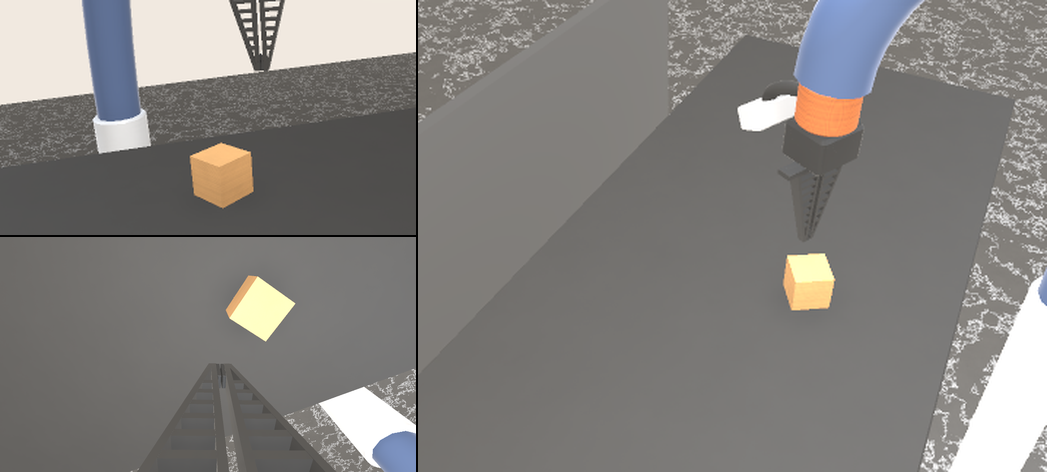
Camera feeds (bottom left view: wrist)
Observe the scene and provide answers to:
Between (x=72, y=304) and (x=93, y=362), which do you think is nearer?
(x=72, y=304)

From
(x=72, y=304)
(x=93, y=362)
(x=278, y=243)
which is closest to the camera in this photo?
(x=278, y=243)

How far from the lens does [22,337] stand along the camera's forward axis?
26.0 cm

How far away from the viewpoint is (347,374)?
0.920 ft

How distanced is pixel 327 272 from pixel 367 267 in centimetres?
4.4

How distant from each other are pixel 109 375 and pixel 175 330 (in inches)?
4.63

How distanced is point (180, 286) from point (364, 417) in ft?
1.169

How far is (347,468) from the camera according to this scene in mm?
1640

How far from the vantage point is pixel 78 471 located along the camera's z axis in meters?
0.356

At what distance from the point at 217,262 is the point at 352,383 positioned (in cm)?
24.9

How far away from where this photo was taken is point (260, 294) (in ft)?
0.636

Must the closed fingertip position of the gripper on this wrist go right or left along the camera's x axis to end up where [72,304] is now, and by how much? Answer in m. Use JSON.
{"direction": "left", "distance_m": 0.172}

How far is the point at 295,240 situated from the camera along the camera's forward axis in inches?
8.57

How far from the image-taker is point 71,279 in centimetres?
23.3

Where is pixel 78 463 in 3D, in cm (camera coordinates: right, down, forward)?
(-22.6, 19.1, 34.9)

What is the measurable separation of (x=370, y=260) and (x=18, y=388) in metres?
0.486

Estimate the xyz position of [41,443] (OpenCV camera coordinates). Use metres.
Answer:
(-0.274, 0.147, 0.330)

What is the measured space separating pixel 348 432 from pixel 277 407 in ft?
0.528

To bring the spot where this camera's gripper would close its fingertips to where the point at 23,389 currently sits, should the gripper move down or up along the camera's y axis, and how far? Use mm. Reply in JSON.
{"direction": "down", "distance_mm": 41}

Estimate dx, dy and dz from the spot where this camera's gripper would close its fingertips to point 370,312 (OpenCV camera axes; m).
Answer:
(0.193, -0.062, 0.118)

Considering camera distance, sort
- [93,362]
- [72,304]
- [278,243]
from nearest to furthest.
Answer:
1. [278,243]
2. [72,304]
3. [93,362]

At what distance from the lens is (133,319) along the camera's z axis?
0.251 m

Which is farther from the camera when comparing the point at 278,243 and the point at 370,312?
the point at 370,312

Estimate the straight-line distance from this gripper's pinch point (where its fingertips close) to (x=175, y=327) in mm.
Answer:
142

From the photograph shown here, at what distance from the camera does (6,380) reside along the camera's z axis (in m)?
0.285

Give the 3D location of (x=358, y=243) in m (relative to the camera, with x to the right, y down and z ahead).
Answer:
(0.164, -0.121, 0.218)
